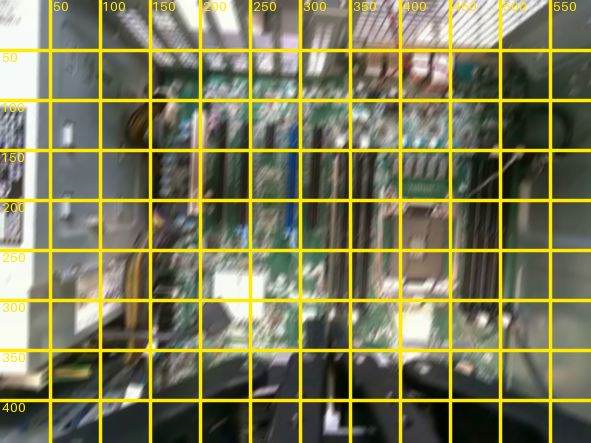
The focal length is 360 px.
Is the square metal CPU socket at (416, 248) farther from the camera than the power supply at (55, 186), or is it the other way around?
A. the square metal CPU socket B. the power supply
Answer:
A
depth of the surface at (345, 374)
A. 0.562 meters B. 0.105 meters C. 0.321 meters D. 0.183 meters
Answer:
B
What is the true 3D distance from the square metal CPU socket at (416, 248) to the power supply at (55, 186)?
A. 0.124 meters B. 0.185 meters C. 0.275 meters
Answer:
C
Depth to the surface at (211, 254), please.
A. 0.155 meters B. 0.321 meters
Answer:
B
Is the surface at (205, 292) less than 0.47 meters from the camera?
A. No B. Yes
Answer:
B
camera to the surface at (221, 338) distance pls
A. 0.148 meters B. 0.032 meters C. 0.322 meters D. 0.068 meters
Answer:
C
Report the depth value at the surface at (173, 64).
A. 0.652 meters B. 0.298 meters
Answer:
B
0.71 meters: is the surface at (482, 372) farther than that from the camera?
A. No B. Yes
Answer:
A
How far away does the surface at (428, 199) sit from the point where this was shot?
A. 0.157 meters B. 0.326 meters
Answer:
B
